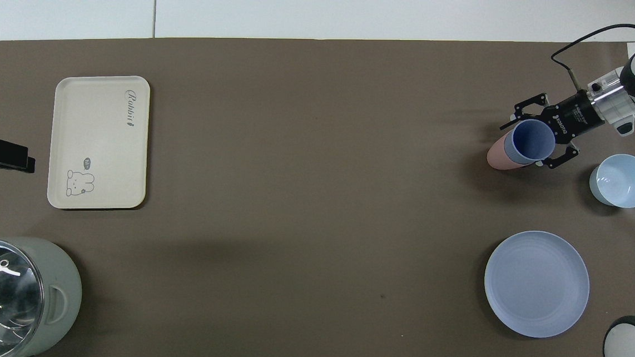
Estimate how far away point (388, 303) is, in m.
0.83
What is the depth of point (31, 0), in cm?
92.4
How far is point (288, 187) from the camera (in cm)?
86.4
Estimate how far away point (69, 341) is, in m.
0.82
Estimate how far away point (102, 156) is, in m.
0.87
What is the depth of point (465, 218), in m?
0.85
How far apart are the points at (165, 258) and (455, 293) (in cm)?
64.4
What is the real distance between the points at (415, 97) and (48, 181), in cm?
85.5
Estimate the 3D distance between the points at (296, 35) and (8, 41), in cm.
69.3
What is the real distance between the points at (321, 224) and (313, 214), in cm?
2.9
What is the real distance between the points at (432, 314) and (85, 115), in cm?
90.7
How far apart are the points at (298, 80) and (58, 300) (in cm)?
67.4
